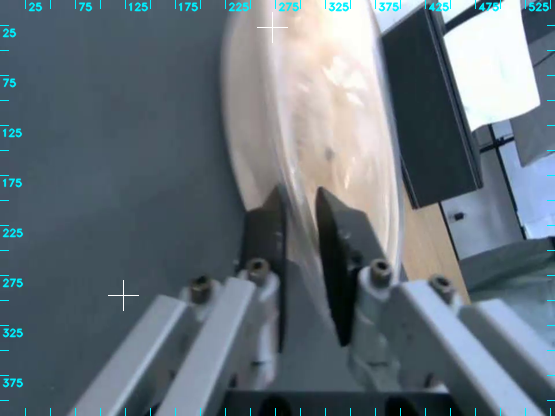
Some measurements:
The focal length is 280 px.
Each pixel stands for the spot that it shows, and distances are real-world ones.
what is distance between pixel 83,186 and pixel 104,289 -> 33 mm
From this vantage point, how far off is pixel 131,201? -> 127 mm
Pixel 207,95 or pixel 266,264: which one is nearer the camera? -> pixel 266,264
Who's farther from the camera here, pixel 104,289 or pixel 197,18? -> pixel 197,18
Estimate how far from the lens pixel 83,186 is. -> 114 mm
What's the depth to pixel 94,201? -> 116 mm
